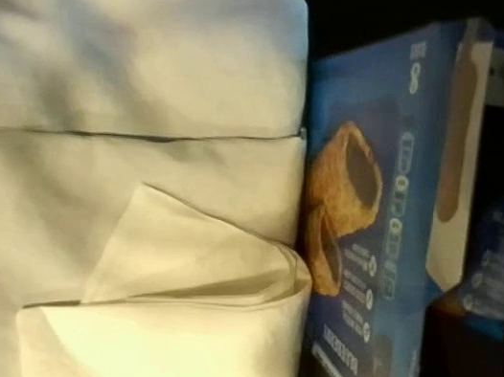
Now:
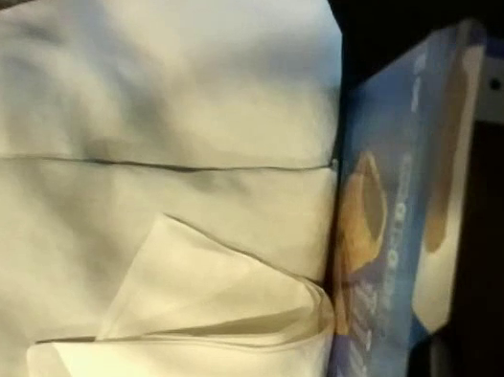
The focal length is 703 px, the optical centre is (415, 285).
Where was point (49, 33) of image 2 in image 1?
[23, 8]
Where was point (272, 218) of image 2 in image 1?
[246, 185]
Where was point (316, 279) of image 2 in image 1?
[289, 243]
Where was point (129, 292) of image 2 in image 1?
[112, 257]
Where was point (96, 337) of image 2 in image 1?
[81, 300]
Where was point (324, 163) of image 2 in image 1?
[293, 132]
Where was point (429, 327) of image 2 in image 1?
moved
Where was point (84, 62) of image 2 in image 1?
[60, 36]
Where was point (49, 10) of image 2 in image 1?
out of view
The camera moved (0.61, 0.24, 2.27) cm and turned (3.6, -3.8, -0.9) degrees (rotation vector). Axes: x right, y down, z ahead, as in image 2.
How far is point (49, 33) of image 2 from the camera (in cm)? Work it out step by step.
Same point in image 1: (23, 8)
Lens distortion: small
Without the rotation = (23, 8) rotated by (-3.6, 3.8, 0.9) degrees = (94, 61)
Parallax in x = 94 - 49 = 45 px
Pixels from centre = 94 - 415 = -321 px
Depth = (focal length * move right - pixels from centre * move ahead) / parallax = (703 * 0.61 - (-321) * 2.27) / 45 = (428.83 - (-728.67)) / 45 = 1157.5 / 45 = 25.7 cm
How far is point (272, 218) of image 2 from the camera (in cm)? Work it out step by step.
Same point in image 1: (246, 185)
Lens distortion: small
Without the rotation = (246, 185) rotated by (-3.6, 3.8, 0.9) degrees = (297, 229)
Parallax in x = 297 - 272 = 25 px
Pixels from centre = 297 - 415 = -118 px
Depth = (focal length * move right - pixels from centre * move ahead) / parallax = (703 * 0.61 - (-118) * 2.27) / 25 = (428.83 - (-267.86)) / 25 = 696.69 / 25 = 27.9 cm
